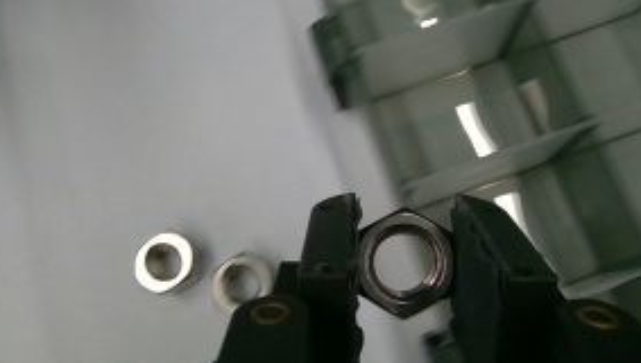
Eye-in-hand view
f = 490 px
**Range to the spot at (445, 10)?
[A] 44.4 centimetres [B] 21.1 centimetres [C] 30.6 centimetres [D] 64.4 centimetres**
[B] 21.1 centimetres

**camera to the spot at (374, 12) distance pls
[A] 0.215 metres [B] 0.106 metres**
[A] 0.215 metres

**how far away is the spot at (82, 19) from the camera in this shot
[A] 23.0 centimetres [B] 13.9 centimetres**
[A] 23.0 centimetres

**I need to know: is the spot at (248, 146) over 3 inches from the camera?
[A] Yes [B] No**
[A] Yes

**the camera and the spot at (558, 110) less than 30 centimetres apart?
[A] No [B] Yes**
[B] Yes

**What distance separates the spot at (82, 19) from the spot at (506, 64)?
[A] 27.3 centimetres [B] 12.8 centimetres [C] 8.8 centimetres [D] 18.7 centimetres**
[D] 18.7 centimetres

